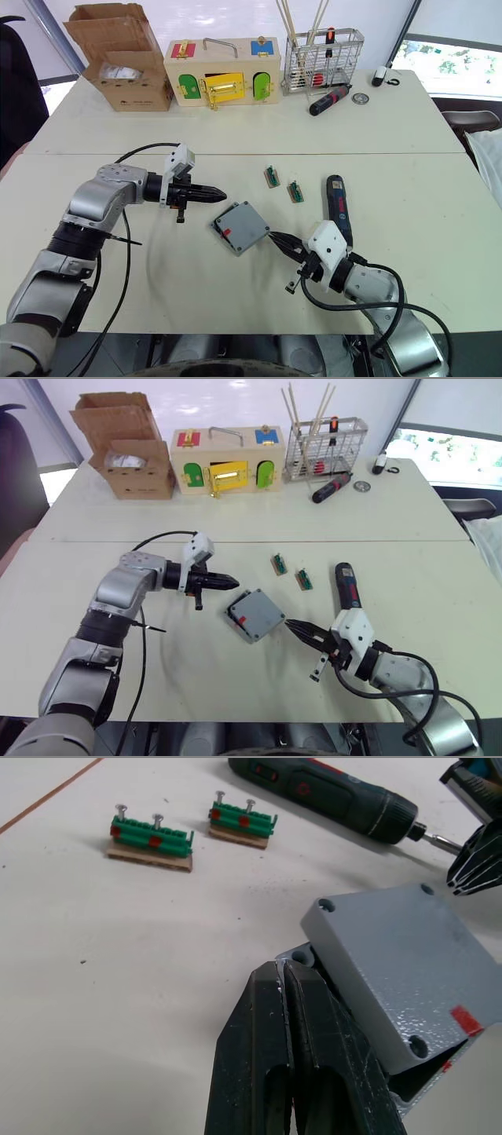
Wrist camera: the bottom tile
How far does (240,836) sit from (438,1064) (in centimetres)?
17.6

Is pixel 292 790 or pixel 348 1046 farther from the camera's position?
pixel 292 790

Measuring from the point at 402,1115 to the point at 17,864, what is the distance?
0.20 metres

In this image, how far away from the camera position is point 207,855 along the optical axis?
0.20m

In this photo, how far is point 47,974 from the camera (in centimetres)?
13.1

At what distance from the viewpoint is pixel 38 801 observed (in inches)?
7.30

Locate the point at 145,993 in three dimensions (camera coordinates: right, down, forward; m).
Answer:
(-0.049, 0.022, 0.138)

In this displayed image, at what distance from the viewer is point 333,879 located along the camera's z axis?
22.2 centimetres

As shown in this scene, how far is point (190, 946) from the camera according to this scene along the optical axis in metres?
0.16

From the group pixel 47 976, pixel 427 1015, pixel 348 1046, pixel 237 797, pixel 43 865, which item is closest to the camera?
pixel 348 1046

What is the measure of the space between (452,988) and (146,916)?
0.14 m

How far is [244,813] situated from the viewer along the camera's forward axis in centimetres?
21.2

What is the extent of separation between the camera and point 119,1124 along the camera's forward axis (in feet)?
0.36

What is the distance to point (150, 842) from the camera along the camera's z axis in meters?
0.18

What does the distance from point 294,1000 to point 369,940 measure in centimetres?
5.5

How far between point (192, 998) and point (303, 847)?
0.15 metres

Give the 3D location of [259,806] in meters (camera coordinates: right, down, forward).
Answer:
(0.005, -0.111, 0.246)

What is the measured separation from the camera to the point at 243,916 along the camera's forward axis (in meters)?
0.18

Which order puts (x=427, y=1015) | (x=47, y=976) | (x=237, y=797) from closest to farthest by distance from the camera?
(x=427, y=1015) → (x=47, y=976) → (x=237, y=797)

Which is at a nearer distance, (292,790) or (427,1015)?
(427,1015)

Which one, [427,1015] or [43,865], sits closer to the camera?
[427,1015]

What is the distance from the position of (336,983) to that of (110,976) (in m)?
0.10

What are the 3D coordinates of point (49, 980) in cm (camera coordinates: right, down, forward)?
(-8.7, 1.5, 13.0)
